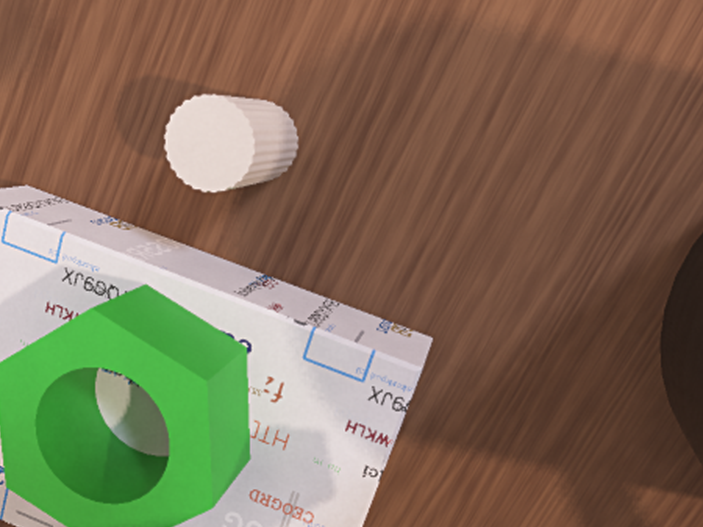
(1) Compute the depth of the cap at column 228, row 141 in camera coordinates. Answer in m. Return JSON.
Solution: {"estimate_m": 0.129}
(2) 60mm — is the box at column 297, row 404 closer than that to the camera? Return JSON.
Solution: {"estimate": false}
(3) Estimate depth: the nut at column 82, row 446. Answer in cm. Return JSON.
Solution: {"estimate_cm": 14.0}
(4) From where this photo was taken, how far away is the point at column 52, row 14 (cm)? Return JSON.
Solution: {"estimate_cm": 16.1}
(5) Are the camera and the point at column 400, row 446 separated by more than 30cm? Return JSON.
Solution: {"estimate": false}
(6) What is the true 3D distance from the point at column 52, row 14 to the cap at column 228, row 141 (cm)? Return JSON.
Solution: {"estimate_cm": 6.0}
